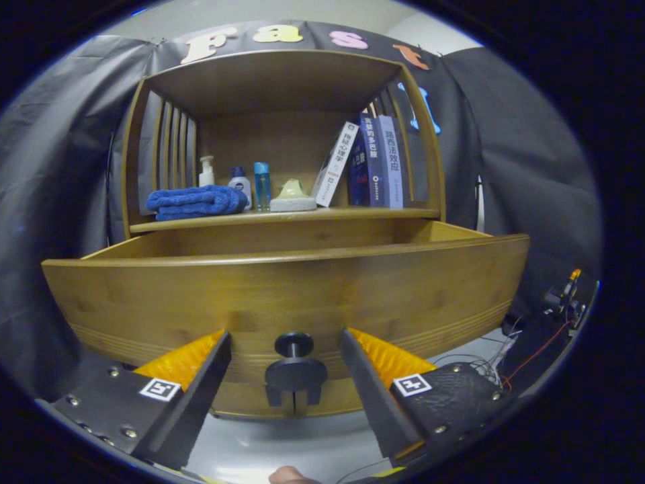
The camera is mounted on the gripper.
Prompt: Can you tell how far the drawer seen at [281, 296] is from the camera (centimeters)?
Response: ~13.4cm

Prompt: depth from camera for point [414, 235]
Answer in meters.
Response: ~0.395m

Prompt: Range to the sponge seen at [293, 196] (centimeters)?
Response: ~33.4cm

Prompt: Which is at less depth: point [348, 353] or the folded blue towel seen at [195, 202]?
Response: point [348, 353]

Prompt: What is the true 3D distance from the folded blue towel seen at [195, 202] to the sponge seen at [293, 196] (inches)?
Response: ~6.6in

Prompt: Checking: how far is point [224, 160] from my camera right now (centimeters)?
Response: ~59.1cm

